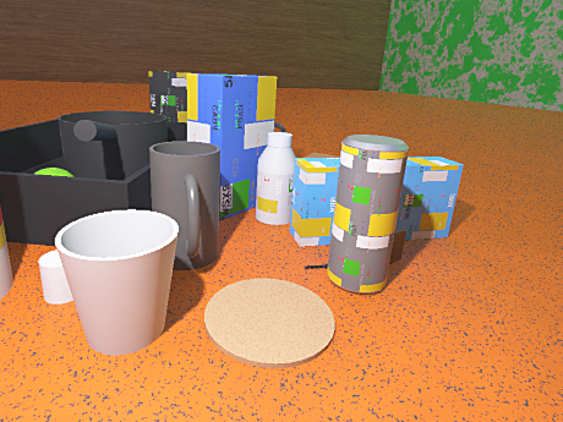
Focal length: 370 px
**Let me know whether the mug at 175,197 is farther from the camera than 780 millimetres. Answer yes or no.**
No

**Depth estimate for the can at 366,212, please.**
304 millimetres

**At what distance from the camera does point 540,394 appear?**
253 millimetres

